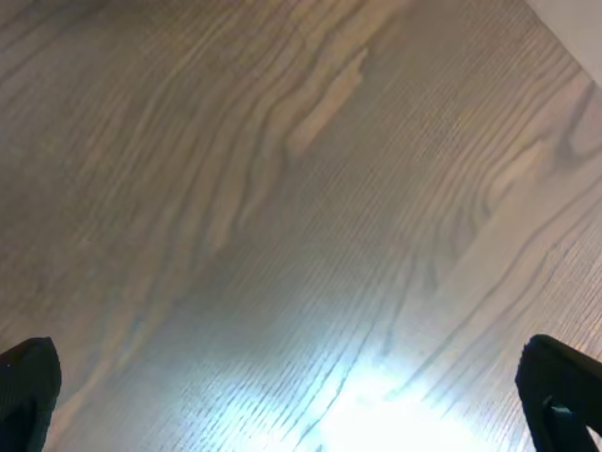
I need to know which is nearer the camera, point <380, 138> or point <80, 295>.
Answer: point <80, 295>
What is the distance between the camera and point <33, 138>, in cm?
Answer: 30.8
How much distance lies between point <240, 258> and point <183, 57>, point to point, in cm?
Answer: 17.2
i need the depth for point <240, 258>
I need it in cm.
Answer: 34.5
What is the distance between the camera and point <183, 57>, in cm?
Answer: 33.1
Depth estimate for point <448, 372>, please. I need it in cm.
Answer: 39.2
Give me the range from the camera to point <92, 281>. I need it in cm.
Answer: 32.0
